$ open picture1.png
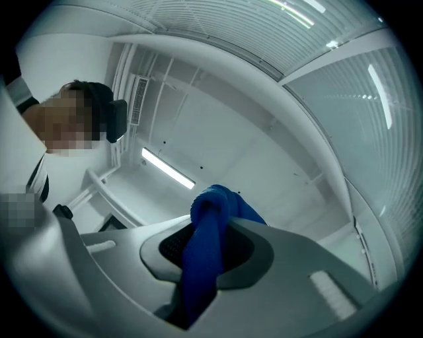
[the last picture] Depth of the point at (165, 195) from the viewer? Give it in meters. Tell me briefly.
Somewhere near 2.06 m.
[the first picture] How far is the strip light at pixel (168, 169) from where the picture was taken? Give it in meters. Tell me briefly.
1.39 m from the camera.
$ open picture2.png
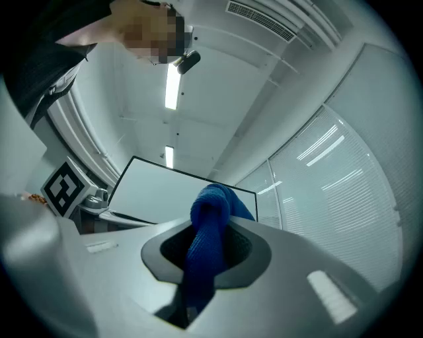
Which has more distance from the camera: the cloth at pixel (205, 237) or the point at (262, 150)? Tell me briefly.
The point at (262, 150) is further.
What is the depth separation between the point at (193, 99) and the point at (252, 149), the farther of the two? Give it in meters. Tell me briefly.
It's 0.44 m deeper.
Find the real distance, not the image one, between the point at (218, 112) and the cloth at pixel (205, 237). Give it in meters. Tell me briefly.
My estimate is 2.02 m.
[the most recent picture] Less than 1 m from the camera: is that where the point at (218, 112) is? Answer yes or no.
No.
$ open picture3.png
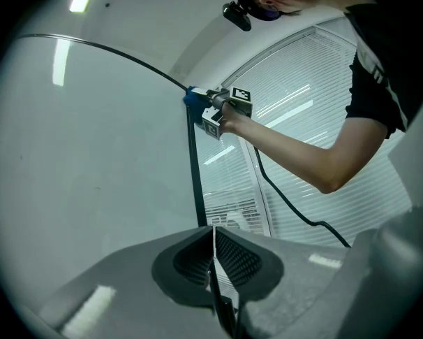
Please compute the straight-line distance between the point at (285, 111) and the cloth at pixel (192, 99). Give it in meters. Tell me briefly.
Around 0.51 m.
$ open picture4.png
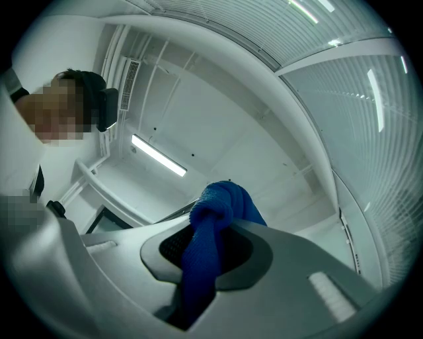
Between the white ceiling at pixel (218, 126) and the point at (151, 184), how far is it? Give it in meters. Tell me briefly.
approx 1.76 m
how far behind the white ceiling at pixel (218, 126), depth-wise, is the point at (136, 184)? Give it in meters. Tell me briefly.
0.33 m.
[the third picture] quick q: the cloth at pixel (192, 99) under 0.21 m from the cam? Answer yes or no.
No.
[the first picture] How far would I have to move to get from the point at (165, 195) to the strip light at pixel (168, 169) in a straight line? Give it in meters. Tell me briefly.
Close to 0.97 m.
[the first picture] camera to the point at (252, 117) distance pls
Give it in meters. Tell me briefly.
Looks like 1.22 m.
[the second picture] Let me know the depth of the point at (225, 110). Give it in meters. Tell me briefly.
It's about 1.70 m away.
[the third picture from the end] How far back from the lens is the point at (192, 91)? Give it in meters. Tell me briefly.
1.46 m or so.
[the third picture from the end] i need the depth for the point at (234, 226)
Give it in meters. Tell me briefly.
The point at (234, 226) sits about 0.08 m away.
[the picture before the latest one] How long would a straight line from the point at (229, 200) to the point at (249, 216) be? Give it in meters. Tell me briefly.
Somewhere around 0.16 m.
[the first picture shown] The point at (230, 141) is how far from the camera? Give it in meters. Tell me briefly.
Looks like 1.46 m.
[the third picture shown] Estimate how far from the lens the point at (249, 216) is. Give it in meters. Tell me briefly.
The camera is 0.54 m from the point at (249, 216).
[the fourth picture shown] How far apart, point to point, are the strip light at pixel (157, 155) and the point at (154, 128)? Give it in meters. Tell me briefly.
They're about 0.66 m apart.
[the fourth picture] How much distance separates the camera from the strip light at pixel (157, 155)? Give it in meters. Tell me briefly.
Around 1.31 m.
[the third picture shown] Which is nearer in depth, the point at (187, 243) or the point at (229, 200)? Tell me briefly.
The point at (187, 243) is the nearer one.
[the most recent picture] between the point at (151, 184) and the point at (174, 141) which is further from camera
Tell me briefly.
My answer is the point at (151, 184).
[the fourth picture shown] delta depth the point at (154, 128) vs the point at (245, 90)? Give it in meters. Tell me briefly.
0.50 m, approximately.
